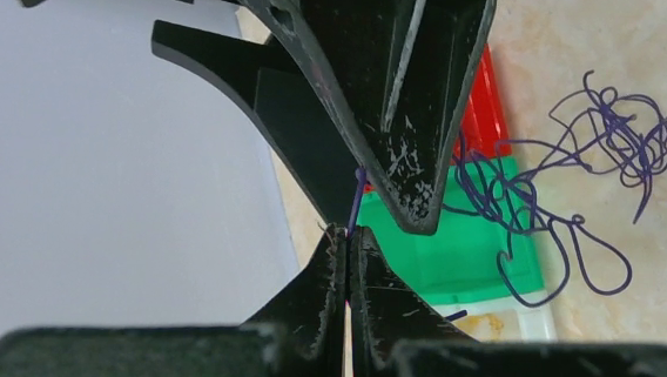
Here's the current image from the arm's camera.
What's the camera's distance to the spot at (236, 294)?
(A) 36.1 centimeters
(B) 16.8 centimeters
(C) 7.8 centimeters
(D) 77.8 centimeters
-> D
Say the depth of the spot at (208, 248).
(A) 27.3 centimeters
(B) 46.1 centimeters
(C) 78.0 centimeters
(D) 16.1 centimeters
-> C
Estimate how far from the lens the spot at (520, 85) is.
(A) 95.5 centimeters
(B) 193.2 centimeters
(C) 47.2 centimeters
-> C
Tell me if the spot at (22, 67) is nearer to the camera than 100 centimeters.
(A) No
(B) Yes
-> B
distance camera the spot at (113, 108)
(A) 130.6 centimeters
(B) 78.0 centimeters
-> B
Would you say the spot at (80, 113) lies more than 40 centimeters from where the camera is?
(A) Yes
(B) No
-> A
